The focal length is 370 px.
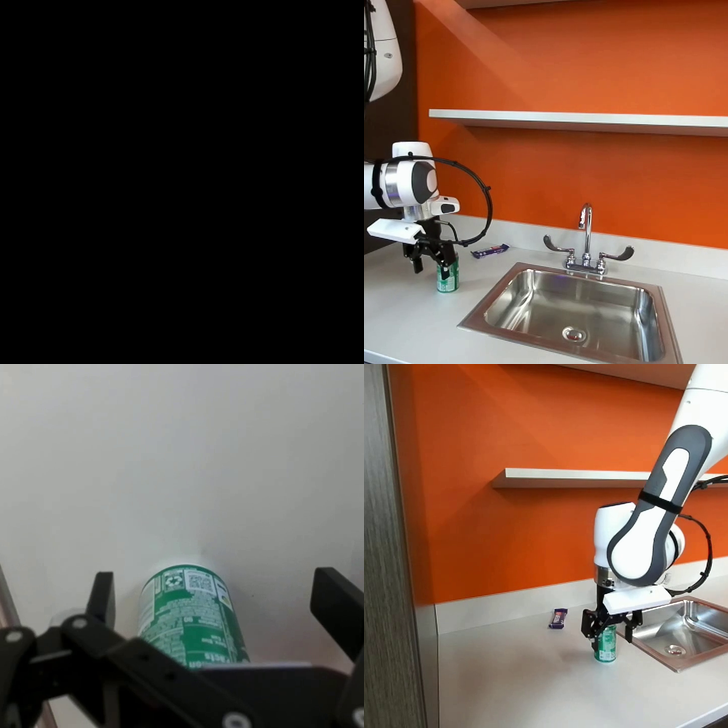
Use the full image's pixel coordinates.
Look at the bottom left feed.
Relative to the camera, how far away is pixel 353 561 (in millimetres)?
237

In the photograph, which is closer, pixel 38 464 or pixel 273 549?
pixel 38 464

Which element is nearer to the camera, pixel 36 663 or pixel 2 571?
pixel 36 663

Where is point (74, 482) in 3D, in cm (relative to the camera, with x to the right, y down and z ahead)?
(-6.0, -3.5, 20.1)

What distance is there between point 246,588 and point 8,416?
170 millimetres

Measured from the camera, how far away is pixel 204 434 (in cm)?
19.5

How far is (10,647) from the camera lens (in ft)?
0.325

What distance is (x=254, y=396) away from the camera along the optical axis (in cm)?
18.8

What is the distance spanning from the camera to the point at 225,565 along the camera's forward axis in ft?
0.762

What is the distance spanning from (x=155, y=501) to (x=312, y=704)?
0.143 meters

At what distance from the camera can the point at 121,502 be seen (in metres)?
0.208

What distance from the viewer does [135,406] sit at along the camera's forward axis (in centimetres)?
18.6

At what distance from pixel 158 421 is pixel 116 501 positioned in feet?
0.162

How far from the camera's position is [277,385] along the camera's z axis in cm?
18.7

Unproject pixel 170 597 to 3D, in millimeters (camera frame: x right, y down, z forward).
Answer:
(-6, 28, 198)

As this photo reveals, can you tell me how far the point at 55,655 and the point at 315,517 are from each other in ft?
0.549

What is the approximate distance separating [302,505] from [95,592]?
0.135 metres

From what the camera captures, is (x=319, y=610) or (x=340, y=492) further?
(x=340, y=492)

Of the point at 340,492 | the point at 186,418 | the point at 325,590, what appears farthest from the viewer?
the point at 340,492

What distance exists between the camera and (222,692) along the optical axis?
79 mm

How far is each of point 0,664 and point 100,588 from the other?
50 millimetres

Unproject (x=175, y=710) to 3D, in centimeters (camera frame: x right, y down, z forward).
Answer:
(-0.1, 3.3, 7.4)

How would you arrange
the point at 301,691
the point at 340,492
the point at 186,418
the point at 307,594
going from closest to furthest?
the point at 301,691, the point at 186,418, the point at 340,492, the point at 307,594
